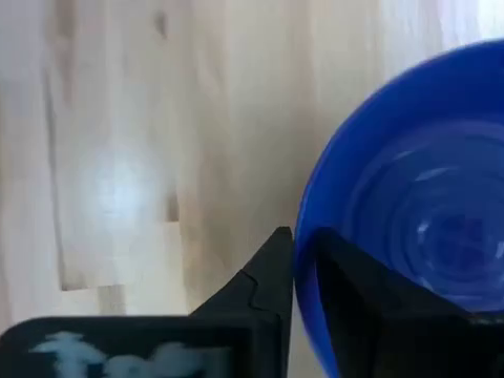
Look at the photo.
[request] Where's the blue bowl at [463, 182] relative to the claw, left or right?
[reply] Right for the blue bowl at [463, 182].
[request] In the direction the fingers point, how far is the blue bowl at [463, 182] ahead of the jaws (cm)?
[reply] Looks like 0.9 cm.
